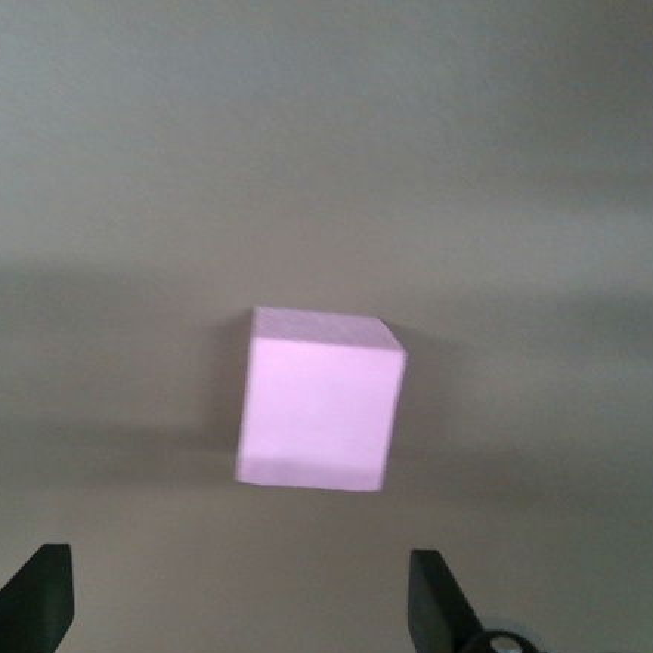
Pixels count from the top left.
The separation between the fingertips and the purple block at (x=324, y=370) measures 88 mm.
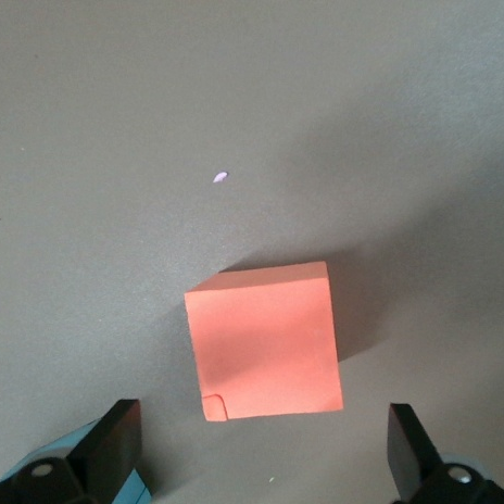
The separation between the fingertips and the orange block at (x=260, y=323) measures 41 mm.
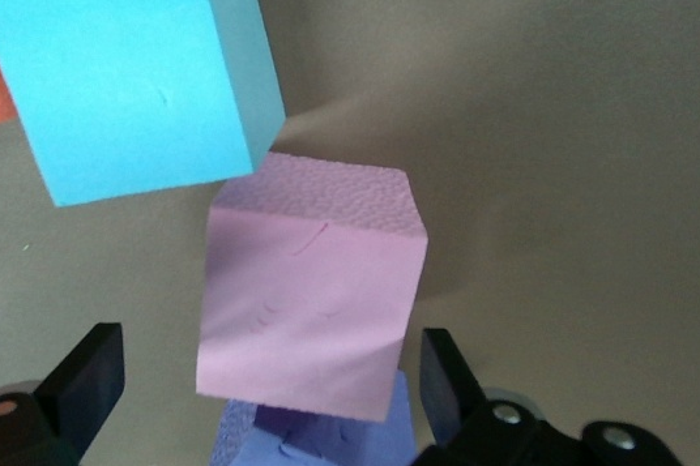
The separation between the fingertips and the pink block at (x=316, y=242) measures 50 mm.
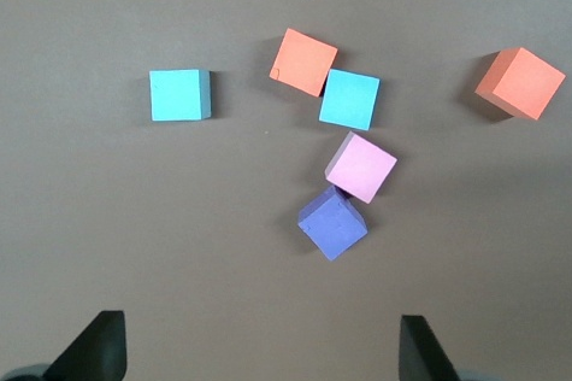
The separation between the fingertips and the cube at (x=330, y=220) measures 407 mm.
